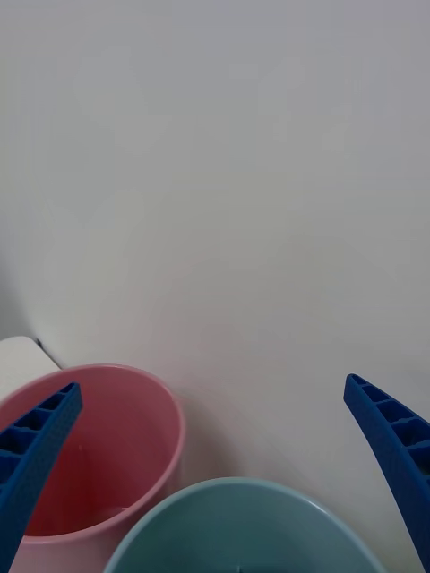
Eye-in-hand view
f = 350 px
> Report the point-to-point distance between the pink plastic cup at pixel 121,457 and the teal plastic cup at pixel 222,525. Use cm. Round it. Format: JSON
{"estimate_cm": 17}
